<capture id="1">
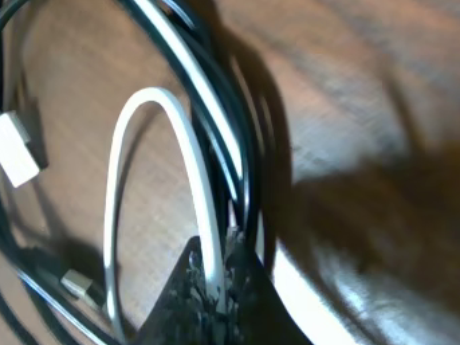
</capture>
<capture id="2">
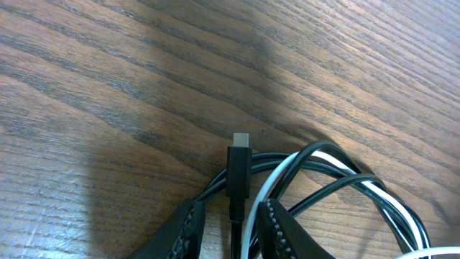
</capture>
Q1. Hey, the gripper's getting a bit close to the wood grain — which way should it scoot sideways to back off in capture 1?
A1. left

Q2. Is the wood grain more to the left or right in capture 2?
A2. left

